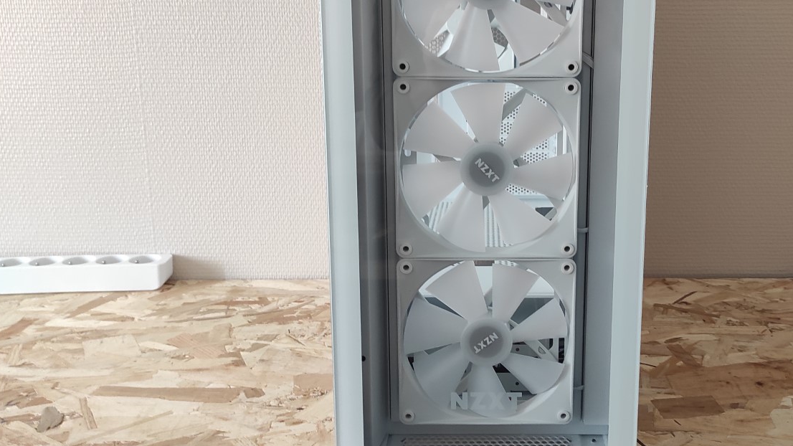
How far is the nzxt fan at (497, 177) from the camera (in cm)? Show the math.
Edge pixels: (400, 166), (574, 166)
Physical size: about 13.5 cm
Apparent size = 574 - 400 = 174 px
Focal length: about 750 px
Depth = focal length * physical size / apparent size = 750 * 13.5 / 174 = 58.2 cm
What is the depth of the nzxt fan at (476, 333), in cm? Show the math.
Edge pixels: (403, 333), (568, 333)
Physical size: about 13.4 cm
Apparent size = 568 - 403 = 165 px
Depth = focal length * physical size / apparent size = 750 * 13.4 / 165 = 60.9 cm
